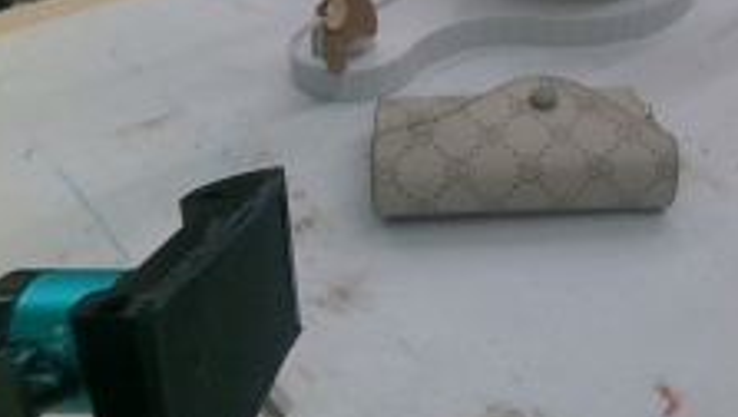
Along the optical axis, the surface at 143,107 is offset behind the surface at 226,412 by ten inches.
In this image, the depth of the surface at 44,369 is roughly three inches.
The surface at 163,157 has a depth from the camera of twelve inches.
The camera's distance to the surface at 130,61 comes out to fifteen inches.
